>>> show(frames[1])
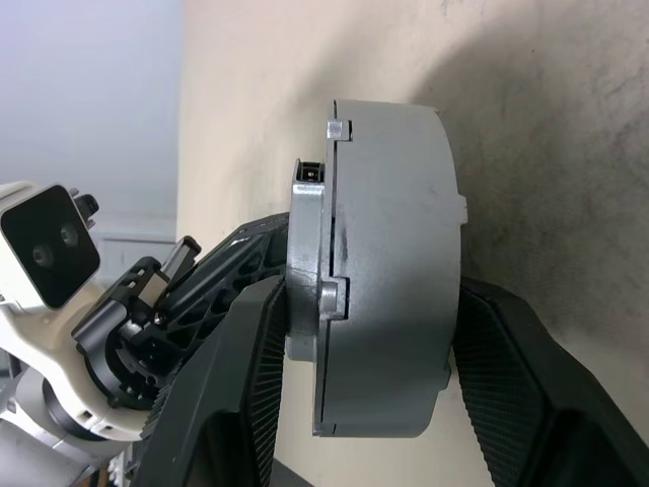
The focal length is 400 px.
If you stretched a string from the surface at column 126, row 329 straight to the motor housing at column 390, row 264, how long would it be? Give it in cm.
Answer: 11.7 centimetres
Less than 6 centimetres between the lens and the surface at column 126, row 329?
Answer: No
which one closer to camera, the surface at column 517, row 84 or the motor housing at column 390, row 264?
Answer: The motor housing at column 390, row 264
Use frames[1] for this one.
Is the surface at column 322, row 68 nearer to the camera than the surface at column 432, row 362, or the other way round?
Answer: The surface at column 432, row 362
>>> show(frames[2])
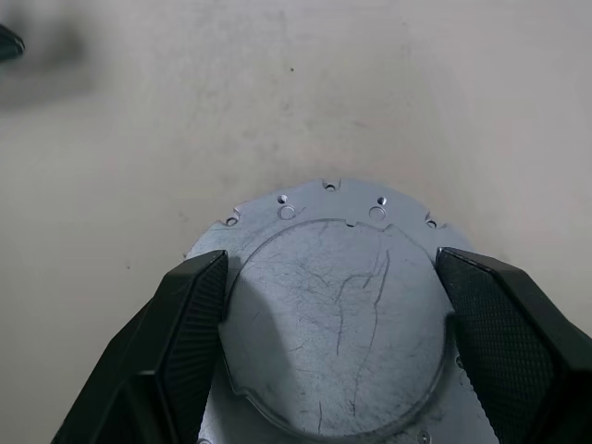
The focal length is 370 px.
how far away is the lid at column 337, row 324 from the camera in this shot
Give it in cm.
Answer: 8.9 centimetres
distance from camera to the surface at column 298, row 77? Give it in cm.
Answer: 17.6 centimetres
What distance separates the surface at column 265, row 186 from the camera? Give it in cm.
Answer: 15.1 centimetres
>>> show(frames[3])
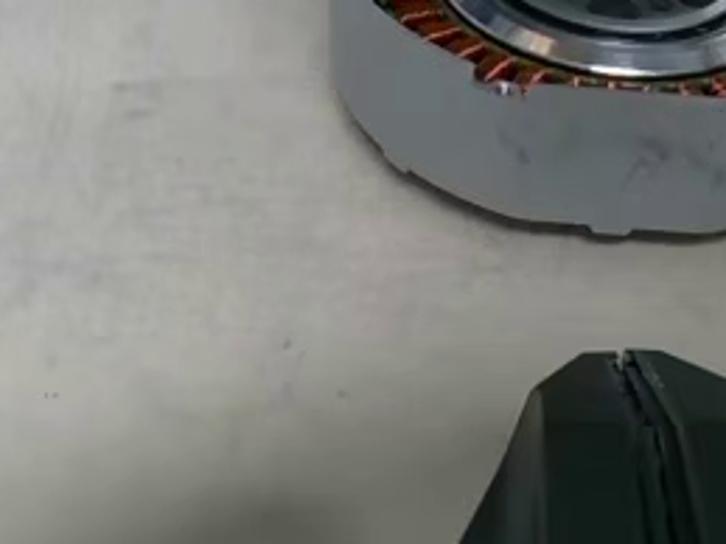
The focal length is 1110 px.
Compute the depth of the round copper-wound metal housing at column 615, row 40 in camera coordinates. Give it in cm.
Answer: 16.0 centimetres
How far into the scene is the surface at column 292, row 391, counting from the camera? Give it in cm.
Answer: 14.3 centimetres
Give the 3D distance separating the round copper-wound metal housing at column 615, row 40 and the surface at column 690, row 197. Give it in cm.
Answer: 2.6 centimetres
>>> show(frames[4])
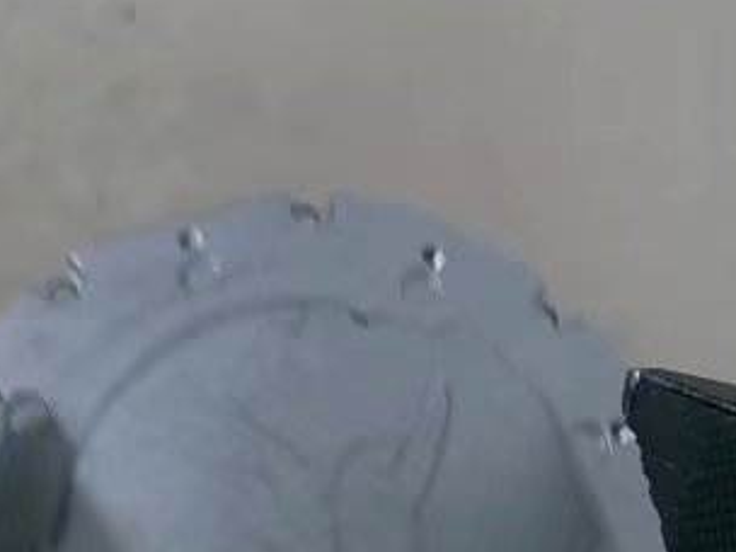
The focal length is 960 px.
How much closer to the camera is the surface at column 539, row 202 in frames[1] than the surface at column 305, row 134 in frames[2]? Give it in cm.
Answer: 6.9 centimetres
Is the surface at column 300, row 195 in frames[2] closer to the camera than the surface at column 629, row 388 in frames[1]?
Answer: No
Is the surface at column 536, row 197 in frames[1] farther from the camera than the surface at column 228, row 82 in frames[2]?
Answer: No
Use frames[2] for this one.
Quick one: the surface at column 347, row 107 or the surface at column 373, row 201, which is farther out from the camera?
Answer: The surface at column 347, row 107
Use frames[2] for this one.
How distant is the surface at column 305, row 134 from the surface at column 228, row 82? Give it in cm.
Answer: 4.8 centimetres
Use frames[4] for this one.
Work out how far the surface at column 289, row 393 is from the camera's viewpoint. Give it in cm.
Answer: 9.9 centimetres
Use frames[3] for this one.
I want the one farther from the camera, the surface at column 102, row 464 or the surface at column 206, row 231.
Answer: The surface at column 206, row 231
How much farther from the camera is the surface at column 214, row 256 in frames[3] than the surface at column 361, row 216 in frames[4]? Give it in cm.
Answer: 5.0 centimetres
